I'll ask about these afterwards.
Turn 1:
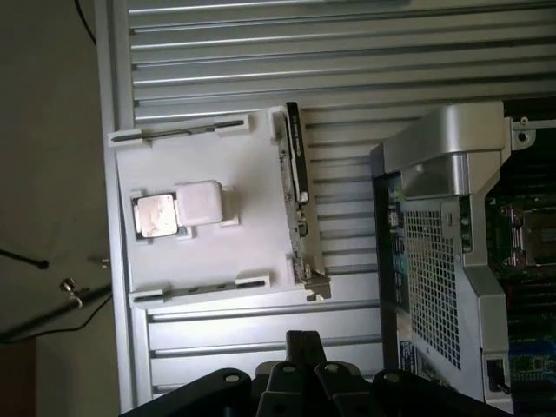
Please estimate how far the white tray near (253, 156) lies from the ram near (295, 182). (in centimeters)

9.0 cm

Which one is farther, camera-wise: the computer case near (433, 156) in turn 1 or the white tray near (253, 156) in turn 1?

The white tray

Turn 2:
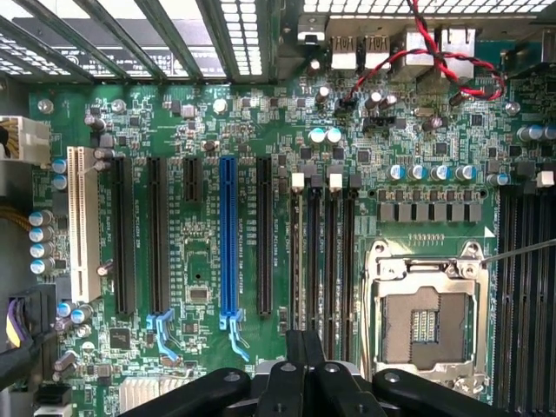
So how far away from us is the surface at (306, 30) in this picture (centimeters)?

17.1 cm

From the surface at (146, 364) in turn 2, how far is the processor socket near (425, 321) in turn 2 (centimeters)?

17.1 cm

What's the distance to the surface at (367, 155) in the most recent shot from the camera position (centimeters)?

20.2 cm

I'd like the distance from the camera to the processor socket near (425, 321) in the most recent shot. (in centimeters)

20.6 cm

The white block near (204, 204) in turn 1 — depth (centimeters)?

22.5 cm

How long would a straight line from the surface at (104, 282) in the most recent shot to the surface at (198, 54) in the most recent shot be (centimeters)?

14.7 cm

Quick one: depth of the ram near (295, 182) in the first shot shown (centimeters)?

29.5 cm

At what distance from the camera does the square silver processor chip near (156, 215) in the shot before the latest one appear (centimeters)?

35.4 cm

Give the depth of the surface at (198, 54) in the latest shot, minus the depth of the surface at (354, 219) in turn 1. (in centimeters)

-17.8 cm

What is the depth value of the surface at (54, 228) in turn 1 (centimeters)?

124.1 cm

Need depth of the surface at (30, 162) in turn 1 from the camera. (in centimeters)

124.8 cm

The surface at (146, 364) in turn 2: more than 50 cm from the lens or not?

Nope

